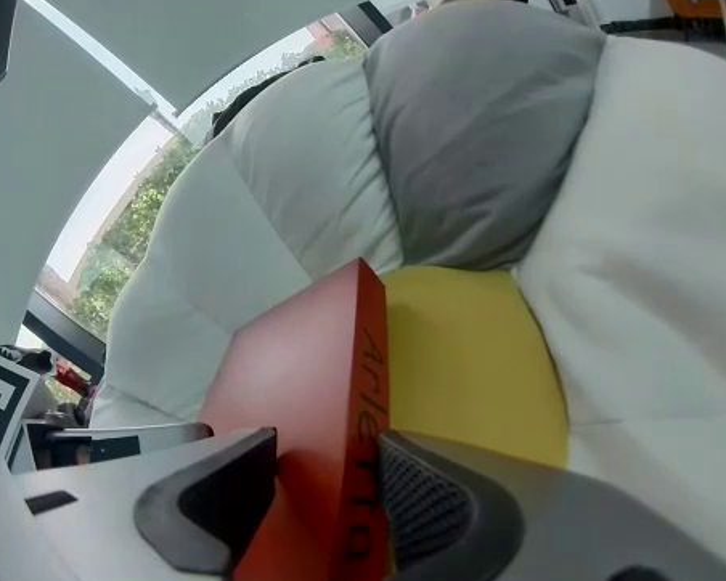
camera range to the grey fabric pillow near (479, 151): 0.173 m
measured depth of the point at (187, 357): 0.296 m
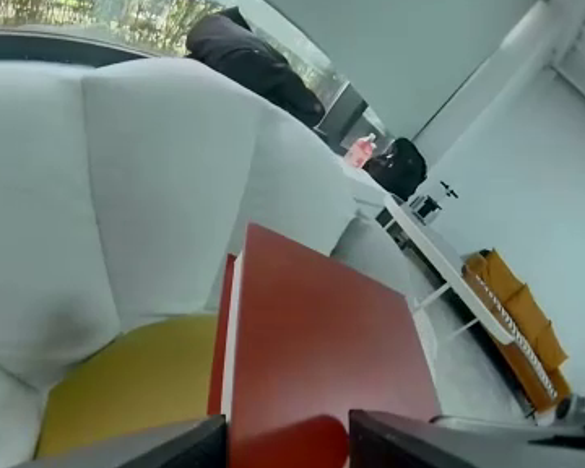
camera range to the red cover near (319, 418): 0.079 m
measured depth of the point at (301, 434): 0.072 m
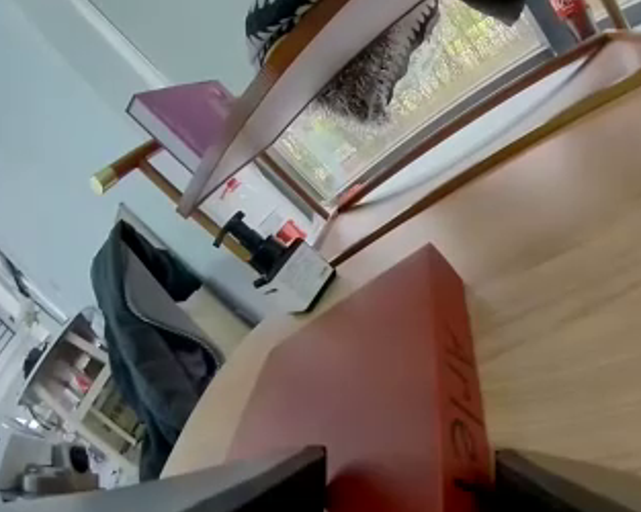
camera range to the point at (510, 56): 0.643 m
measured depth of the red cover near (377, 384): 0.107 m
